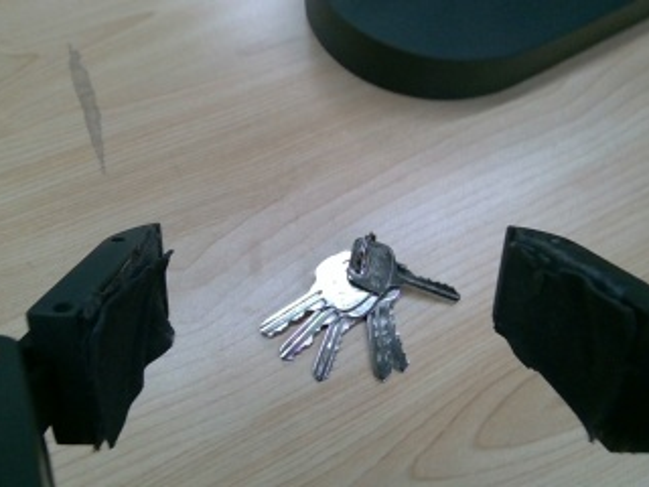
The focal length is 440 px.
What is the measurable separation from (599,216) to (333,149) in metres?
0.126

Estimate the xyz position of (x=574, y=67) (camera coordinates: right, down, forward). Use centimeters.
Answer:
(13.2, -9.3, 24.3)

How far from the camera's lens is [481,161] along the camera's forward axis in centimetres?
22.0

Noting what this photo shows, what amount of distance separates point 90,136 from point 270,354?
145 millimetres

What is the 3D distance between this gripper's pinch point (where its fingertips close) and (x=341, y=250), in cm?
8.7

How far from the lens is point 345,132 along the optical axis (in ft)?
0.732

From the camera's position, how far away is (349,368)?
18.1cm

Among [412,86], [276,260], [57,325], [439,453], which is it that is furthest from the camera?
[412,86]

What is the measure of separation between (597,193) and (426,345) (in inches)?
4.40

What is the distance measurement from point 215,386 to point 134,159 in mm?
119

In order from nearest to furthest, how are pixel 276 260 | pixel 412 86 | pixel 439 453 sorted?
pixel 439 453
pixel 276 260
pixel 412 86

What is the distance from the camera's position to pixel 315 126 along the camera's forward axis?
0.224 m

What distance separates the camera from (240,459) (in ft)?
0.545

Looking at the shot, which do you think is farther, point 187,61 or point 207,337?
point 187,61

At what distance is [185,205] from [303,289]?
69 millimetres

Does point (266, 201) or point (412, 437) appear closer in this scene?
point (412, 437)

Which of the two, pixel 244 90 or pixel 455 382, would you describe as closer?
pixel 455 382

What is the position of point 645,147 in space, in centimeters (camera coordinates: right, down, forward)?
(15.6, -4.7, 22.7)

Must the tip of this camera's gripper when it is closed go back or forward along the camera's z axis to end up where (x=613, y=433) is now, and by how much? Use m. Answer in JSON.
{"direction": "back", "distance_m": 0.037}

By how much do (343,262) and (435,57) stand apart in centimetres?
10.4

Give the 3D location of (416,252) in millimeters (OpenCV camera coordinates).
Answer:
(41, 4, 201)

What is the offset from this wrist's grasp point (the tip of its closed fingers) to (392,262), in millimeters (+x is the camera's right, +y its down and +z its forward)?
(29, 2, 83)

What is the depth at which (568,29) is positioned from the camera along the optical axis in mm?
218

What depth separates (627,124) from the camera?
23.2 centimetres

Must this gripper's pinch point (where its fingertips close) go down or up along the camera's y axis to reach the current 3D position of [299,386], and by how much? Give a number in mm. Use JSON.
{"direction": "down", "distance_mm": 51}

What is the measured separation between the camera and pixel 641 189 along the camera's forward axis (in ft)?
0.716

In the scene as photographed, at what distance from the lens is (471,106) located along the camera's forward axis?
0.232 m
